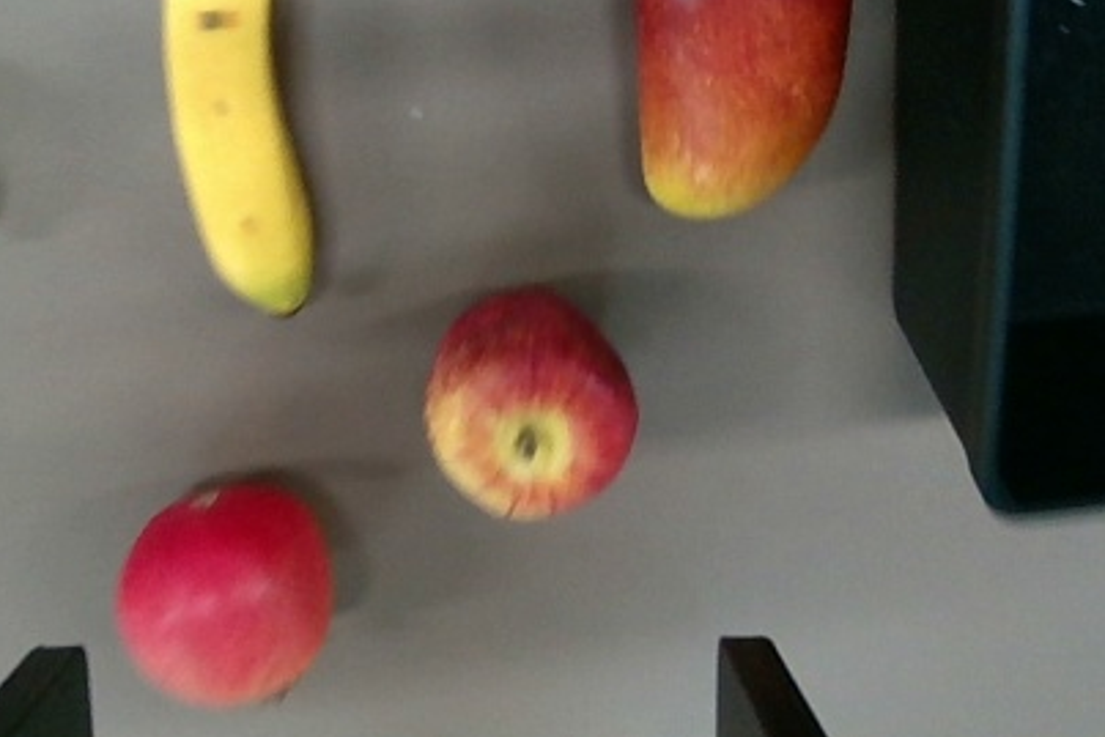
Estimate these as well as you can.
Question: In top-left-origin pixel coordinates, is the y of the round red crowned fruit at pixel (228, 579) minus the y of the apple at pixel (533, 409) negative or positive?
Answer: positive

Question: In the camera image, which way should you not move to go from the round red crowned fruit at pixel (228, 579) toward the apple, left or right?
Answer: left

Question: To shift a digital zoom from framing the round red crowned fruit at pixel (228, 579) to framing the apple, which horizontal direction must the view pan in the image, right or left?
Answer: right

